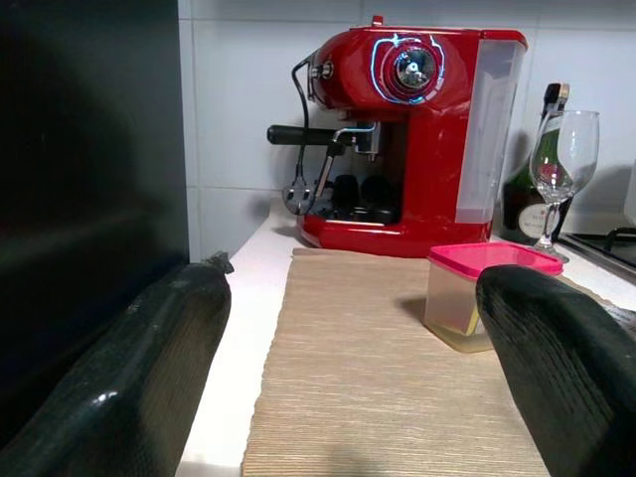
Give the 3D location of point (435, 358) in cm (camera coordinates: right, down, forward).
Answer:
(7.9, 8.3, 27.9)

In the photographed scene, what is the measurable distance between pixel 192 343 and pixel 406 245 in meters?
0.454

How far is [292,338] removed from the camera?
0.296m

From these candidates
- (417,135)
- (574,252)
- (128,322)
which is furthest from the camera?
(574,252)

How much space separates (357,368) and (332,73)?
355 mm

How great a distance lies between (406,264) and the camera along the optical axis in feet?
1.576

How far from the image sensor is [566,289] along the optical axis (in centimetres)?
7.4

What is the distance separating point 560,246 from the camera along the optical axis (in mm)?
612

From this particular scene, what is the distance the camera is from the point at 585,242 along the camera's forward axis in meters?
0.595

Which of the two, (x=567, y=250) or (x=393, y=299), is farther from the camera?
(x=567, y=250)

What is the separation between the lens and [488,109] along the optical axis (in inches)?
18.92

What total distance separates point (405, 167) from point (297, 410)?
355 mm

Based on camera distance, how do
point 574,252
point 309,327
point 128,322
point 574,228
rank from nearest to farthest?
1. point 128,322
2. point 309,327
3. point 574,252
4. point 574,228

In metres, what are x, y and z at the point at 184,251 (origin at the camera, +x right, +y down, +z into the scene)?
(-0.237, 0.024, 0.695)

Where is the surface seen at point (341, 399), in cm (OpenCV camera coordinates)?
(1.1, 9.3, 23.0)

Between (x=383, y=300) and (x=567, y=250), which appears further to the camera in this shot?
(x=567, y=250)

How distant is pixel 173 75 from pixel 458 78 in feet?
1.309

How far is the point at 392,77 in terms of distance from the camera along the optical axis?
1.516ft

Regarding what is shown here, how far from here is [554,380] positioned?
70mm

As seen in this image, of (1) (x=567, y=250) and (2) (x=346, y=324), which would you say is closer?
(2) (x=346, y=324)

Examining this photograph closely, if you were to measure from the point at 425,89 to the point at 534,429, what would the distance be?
1.460ft

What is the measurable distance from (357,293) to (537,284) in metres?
0.311

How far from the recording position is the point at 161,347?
6.4 cm
